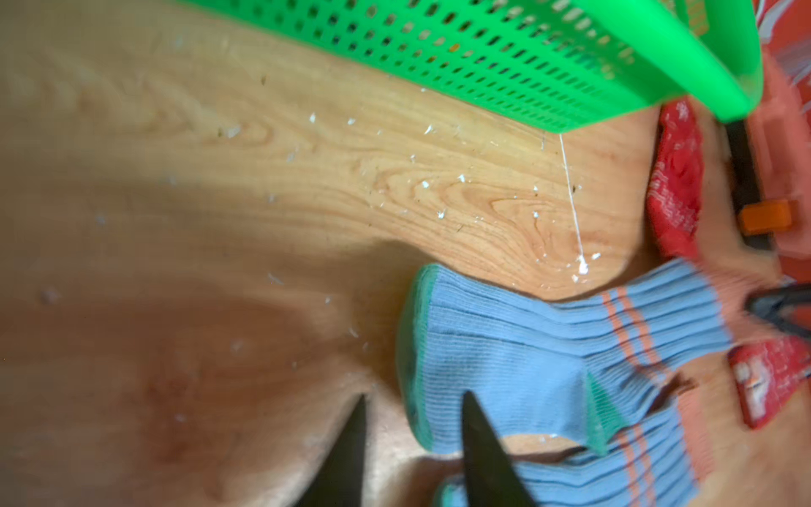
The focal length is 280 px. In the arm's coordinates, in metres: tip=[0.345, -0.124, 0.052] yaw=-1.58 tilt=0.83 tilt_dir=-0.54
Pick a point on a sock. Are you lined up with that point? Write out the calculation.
Sock: at (654, 467)
Spot straight below the gripper: (372, 384)
Offset right in the image: about 0.215 m
Offset up in the image: about -0.074 m
Image right, in the arm's axes = (cos(yaw), sin(yaw)) = (cos(-1.58), sin(-1.58)) = (-0.009, -1.000)
Image up, in the arm's axes = (-sin(yaw), cos(yaw)) = (1.000, -0.009)
Move = offset right * image right + offset up * image up = 0.215 * (-0.009, -1.000) + (-0.074) * (1.000, -0.009) = (-0.076, -0.214) m
New position = tip + move = (0.345, -0.124) + (-0.076, -0.214) = (0.269, -0.338) m
Length of the move = sqrt((-0.076)^2 + (-0.214)^2) = 0.227 m
Lined up (within 0.02 m)? 0.227 >= 0.02, so no
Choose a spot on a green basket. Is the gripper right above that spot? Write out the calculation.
Green basket: at (561, 64)
Spot straight below the gripper: (372, 384)
Offset right in the image: about 0.062 m
Offset up in the image: about 0.131 m
Image right, in the arm's axes = (cos(yaw), sin(yaw)) = (cos(-1.58), sin(-1.58)) = (-0.009, -1.000)
Image up, in the arm's axes = (-sin(yaw), cos(yaw)) = (1.000, -0.009)
Move = offset right * image right + offset up * image up = 0.062 * (-0.009, -1.000) + 0.131 * (1.000, -0.009) = (0.130, -0.063) m
New position = tip + move = (0.345, -0.124) + (0.130, -0.063) = (0.475, -0.187) m
Length of the move = sqrt(0.130^2 + (-0.063)^2) = 0.144 m
Lined up (within 0.02 m)? 0.144 >= 0.02, so no
